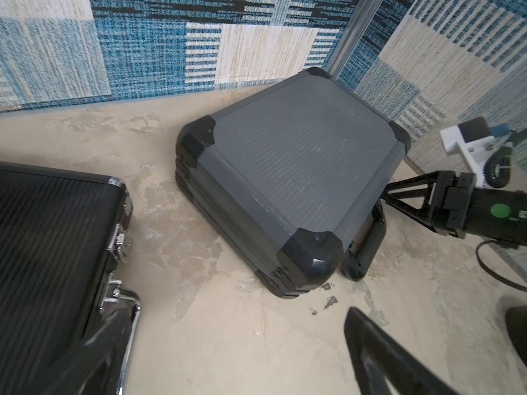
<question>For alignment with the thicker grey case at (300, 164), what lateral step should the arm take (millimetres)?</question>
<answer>right 75</answer>
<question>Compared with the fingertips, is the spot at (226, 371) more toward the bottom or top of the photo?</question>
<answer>bottom</answer>
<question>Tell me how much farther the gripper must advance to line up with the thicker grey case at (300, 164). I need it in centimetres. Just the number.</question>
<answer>18.4</answer>
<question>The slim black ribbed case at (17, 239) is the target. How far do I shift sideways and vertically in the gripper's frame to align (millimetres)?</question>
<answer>left 177, down 25</answer>
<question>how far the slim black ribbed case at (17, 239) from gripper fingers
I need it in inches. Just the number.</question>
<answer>7.7</answer>
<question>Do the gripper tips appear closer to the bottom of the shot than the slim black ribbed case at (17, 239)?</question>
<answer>yes</answer>
